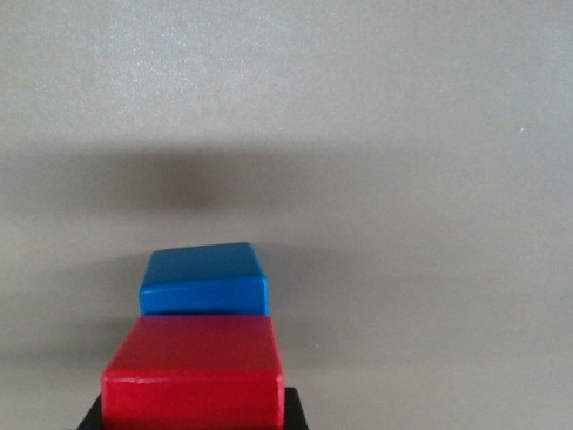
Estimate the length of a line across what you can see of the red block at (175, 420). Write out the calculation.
Actual span ≈ 5.0 cm
Edge pixels: (103, 420), (282, 420)
Apparent span = 282 - 103 = 179 px
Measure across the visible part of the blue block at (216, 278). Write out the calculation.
Actual span ≈ 4.9 cm
Edge pixels: (143, 278), (266, 279)
Apparent span = √((266 - 143)² + (279 - 278)²) = 123 px
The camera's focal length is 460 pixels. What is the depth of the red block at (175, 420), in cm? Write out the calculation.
Depth = focal length · actual span / apparent span = 460 · 5.0 / 179 = 12.8 cm
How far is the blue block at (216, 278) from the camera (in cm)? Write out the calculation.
Depth = focal length · actual span / apparent span = 460 · 4.9 / 123 = 18.3 cm
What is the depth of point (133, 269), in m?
0.218
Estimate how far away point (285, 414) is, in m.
0.135
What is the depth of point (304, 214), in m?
0.217
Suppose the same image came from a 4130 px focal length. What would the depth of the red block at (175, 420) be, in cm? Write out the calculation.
Depth = focal length · actual span / apparent span = 4130 · 5.0 / 179 = 115.4 cm
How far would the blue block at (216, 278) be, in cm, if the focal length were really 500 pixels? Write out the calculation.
Depth = focal length · actual span / apparent span = 500 · 4.9 / 123 = 19.9 cm
